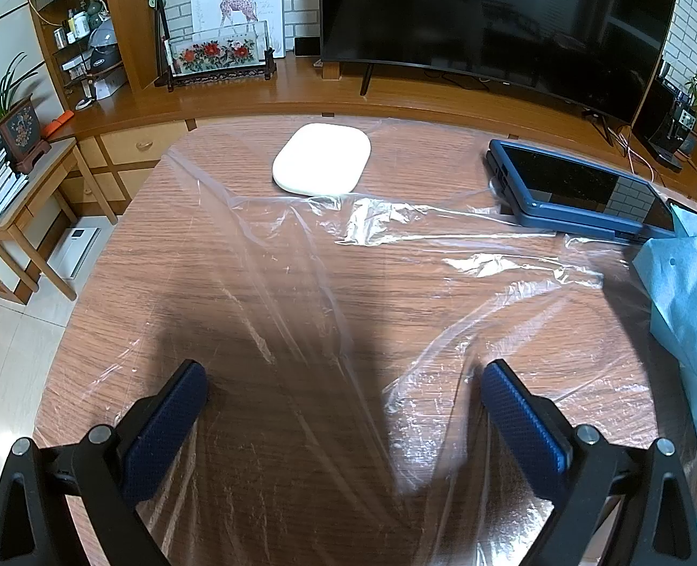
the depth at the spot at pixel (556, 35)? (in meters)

Its depth is about 0.670 m.

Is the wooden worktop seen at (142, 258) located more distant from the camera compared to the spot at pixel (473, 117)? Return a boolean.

False

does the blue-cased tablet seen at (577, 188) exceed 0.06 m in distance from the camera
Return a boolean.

True

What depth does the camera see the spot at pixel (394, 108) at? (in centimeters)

It's 84.0 cm away.

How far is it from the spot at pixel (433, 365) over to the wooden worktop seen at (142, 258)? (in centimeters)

About 14.4 cm apart.

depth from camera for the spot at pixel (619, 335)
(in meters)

Roughly 0.121 m from the viewpoint.

